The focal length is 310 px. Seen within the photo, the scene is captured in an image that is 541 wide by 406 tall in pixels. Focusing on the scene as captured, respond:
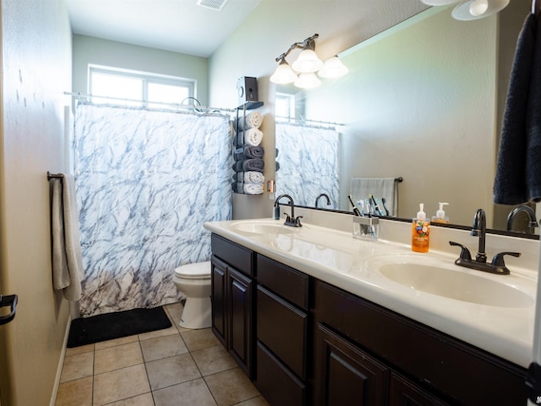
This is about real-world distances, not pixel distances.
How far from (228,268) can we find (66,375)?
1.16 metres

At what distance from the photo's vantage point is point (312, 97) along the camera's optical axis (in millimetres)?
2115

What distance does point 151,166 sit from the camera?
2.74m

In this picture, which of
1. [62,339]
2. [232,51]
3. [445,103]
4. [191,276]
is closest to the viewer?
[445,103]

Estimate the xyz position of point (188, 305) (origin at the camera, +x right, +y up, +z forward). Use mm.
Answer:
(-658, -823, 2509)

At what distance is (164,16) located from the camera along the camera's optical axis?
9.37 feet

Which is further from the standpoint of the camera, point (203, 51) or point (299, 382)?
point (203, 51)

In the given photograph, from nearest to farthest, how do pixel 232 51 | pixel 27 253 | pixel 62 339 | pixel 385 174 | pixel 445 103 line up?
pixel 27 253, pixel 445 103, pixel 385 174, pixel 62 339, pixel 232 51

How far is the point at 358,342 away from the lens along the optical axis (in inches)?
38.1

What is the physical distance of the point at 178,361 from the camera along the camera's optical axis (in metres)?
2.01

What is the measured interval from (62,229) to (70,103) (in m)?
1.52

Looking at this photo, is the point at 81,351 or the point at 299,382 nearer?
the point at 299,382

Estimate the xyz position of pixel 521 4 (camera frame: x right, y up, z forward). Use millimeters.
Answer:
(871, 691, 1117)

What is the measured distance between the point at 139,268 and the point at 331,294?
2193 millimetres

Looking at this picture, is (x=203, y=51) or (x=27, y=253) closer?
(x=27, y=253)

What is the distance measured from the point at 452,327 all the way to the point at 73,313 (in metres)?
2.80

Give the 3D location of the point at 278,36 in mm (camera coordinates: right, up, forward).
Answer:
(55, 1257, 2379)

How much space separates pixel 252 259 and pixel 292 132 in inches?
44.2

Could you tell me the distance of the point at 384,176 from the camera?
5.35 feet

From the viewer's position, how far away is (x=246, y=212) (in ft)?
9.45

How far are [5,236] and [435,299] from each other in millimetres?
1174

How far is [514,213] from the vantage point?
3.65 ft

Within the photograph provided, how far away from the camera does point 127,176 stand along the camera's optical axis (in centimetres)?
266
